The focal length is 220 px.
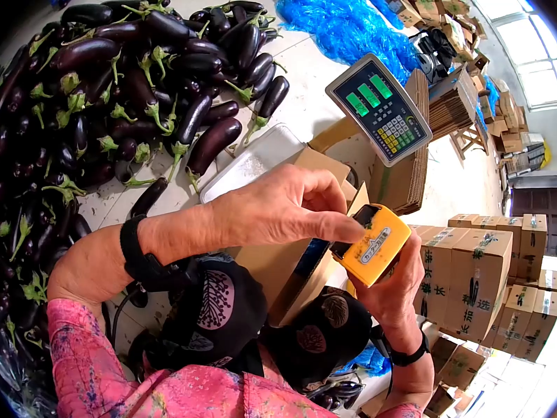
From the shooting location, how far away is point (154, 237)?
15.3cm

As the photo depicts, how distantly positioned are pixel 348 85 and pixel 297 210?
0.372 m

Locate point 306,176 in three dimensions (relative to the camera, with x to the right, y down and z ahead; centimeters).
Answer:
(2.4, -2.8, 18.4)

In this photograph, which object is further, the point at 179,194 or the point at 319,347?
the point at 179,194

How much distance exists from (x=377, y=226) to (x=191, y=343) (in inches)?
9.64

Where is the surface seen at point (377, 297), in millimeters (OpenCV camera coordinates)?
(113, 100, 211)

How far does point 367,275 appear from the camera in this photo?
0.531ft

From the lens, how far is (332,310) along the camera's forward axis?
28.6 cm

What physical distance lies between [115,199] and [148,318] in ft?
1.241

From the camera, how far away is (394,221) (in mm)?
163

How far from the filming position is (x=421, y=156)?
16.74 inches

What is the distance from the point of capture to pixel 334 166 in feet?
1.083

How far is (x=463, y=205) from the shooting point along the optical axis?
1.236 m

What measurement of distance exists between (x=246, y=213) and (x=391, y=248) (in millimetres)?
123

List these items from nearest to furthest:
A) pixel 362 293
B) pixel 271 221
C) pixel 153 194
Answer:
pixel 271 221 < pixel 362 293 < pixel 153 194

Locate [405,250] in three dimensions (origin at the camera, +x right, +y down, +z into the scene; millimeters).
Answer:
(130, 41, 188)

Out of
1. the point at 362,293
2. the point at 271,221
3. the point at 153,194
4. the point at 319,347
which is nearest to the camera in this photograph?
the point at 271,221

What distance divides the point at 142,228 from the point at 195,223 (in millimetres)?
49

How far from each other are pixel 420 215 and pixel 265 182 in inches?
43.27

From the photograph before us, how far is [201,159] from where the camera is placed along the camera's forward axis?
0.548m

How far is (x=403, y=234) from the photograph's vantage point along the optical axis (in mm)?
161
